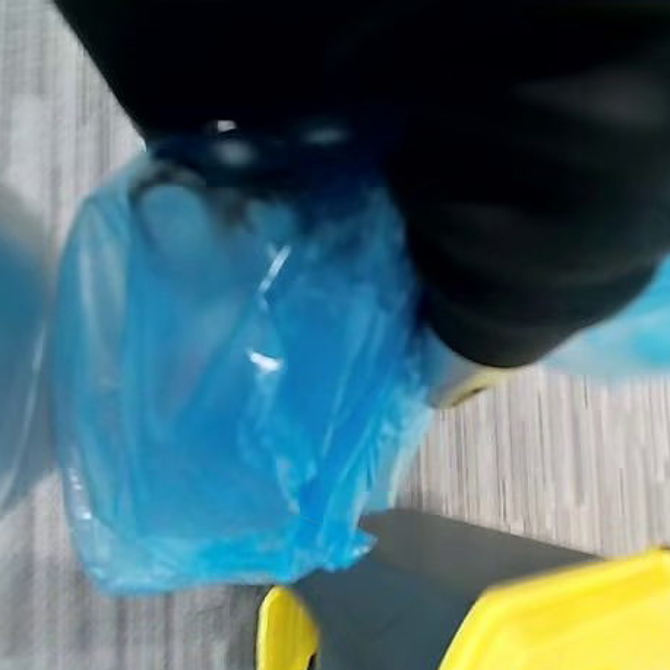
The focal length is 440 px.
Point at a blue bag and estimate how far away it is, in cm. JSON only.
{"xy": [243, 410], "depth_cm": 8.2}
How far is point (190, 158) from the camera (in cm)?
7.7
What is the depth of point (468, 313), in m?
0.07
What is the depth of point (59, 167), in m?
0.53
